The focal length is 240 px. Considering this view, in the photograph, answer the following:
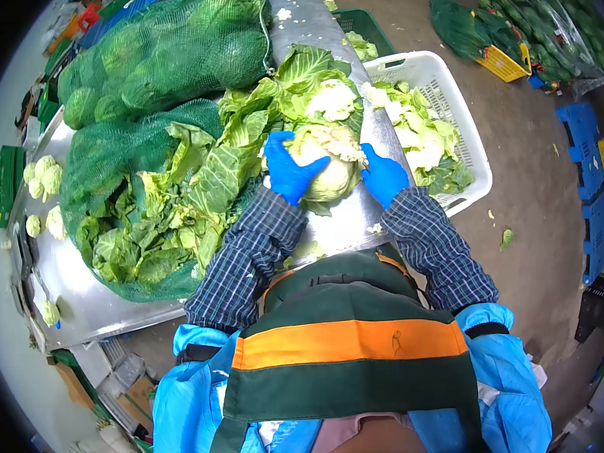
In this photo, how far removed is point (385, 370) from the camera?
153mm

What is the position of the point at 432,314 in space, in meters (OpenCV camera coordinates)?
(0.136, 0.094, 0.210)

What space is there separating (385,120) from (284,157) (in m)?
0.305

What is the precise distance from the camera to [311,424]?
12.6 centimetres

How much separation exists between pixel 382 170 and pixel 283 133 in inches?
7.24

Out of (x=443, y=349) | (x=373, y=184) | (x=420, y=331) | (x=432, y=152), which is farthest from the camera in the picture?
(x=432, y=152)

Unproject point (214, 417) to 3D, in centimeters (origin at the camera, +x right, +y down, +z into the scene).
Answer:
(-8.3, 16.3, 14.5)

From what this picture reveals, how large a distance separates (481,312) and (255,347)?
10.80 inches

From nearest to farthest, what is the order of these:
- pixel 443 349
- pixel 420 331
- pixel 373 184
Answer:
pixel 443 349 → pixel 420 331 → pixel 373 184

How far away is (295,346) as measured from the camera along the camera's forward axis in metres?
0.192

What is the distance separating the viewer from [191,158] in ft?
1.650

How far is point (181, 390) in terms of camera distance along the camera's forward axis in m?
0.148

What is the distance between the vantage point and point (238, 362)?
0.197m

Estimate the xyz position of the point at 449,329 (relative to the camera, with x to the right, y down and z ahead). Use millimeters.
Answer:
(143, 102, 184)

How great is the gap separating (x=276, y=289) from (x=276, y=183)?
0.691 feet

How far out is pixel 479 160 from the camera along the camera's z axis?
68.6cm

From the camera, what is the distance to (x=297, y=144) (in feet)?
1.320

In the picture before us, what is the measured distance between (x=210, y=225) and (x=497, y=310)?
576 millimetres

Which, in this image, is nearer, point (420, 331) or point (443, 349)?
point (443, 349)

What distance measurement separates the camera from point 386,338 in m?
0.186

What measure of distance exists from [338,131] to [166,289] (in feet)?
1.738

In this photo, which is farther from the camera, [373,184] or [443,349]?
[373,184]
